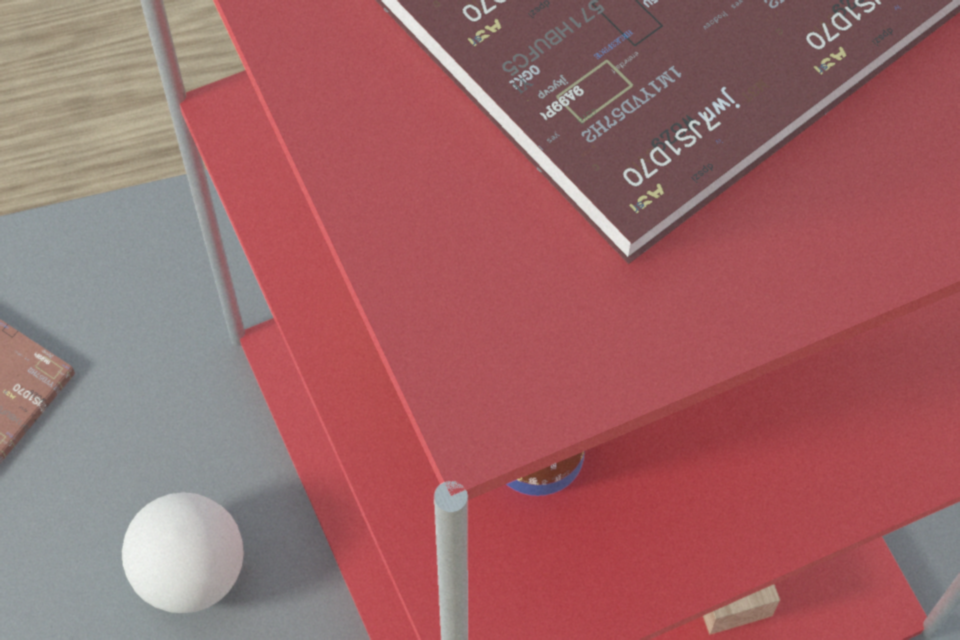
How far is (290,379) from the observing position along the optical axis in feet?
4.161

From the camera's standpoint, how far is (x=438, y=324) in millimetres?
644

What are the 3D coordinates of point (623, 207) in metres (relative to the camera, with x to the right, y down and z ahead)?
(0.046, -0.036, 0.645)

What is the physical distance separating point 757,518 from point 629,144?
0.318m

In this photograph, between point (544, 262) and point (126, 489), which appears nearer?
point (544, 262)

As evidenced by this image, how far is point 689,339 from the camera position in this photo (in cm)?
64.2

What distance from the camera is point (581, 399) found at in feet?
2.079

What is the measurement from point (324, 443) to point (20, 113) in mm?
1202

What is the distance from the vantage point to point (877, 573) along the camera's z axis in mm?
1216

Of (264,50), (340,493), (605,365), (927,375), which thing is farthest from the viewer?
(340,493)

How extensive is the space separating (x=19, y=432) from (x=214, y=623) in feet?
0.578

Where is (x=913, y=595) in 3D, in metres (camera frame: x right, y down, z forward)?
(0.263, 0.167, 1.210)

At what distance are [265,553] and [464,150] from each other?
0.607 meters

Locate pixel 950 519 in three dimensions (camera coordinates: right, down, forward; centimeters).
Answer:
(29.2, 12.4, 124.1)

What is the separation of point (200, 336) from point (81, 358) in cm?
7.7

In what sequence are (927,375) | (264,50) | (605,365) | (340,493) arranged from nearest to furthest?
(605,365) < (264,50) < (927,375) < (340,493)

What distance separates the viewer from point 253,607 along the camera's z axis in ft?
3.990

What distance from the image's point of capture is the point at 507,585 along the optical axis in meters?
0.910

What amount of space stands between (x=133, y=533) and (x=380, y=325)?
1.869ft

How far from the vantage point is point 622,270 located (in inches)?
25.70

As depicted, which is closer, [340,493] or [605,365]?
[605,365]

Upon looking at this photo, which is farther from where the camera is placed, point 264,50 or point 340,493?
point 340,493

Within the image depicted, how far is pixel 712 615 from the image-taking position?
117.6cm
